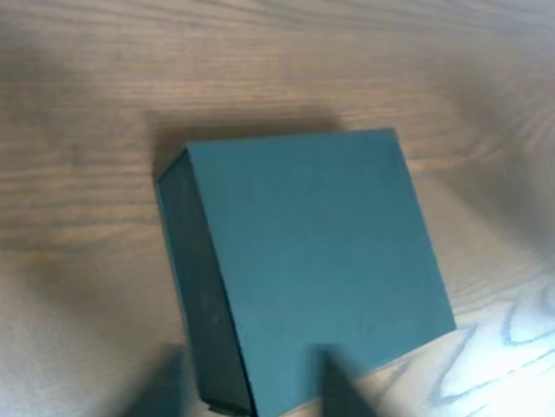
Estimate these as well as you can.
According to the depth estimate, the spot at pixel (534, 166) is 66.0 centimetres from the camera.
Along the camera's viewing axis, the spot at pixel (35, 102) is 32.5 centimetres out.
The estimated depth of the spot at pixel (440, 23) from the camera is 63.6 centimetres.
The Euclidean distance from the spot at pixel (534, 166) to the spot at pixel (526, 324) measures 24.0 centimetres.
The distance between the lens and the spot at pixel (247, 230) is 28.9 centimetres.
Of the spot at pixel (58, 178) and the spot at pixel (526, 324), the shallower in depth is the spot at pixel (58, 178).
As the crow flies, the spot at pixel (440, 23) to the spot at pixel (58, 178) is 56.1 centimetres.
